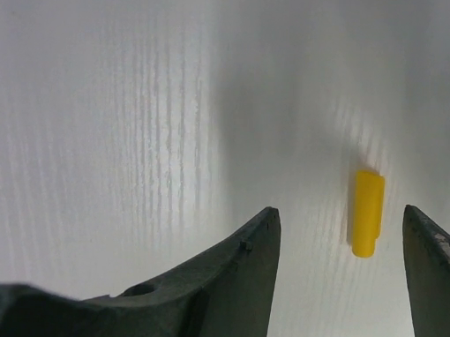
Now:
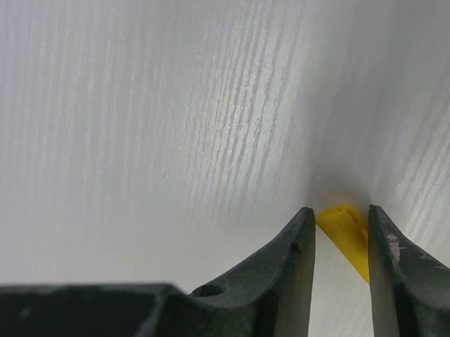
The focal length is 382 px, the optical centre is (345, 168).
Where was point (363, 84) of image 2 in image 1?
[251, 124]
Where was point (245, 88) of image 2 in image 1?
[150, 148]
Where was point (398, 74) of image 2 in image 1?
[279, 110]
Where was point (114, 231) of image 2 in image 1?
hidden
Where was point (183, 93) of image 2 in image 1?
[92, 164]
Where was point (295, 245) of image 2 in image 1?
on the gripper
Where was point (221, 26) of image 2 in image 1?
[115, 101]
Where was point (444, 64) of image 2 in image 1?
[314, 94]
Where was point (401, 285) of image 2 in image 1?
on the gripper
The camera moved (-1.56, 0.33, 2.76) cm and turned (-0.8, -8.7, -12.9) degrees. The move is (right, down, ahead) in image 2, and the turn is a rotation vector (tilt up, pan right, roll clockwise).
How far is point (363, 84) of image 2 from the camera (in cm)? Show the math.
In image 1: (251, 124)
Lens distortion: small
Without the rotation = (251, 124) rotated by (0.8, 8.7, 12.9) degrees = (323, 107)
Parallax in x = 323 - 363 = -40 px
Pixels from centre = 323 - 345 = -22 px
Depth = (focal length · move right - pixels from centre · move ahead) / parallax = (382 · (-1.56) - (-22) · 2.76) / (-40) = (-595.92 - (-60.72)) / (-40) = -535.2 / (-40) = 13.4 cm
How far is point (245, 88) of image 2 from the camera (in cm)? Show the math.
In image 1: (150, 148)
Lens distortion: small
Without the rotation = (150, 148) rotated by (0.8, 8.7, 12.9) degrees = (227, 110)
Parallax in y = 110 - 88 = 22 px
Pixels from centre = 110 - 168 = -58 px
Depth = (focal length · move down - pixels from centre · move ahead) / parallax = (382 · 0.33 - (-58) · 2.76) / 22 = (126.06 - (-160.08)) / 22 = 286.14 / 22 = 13.0 cm
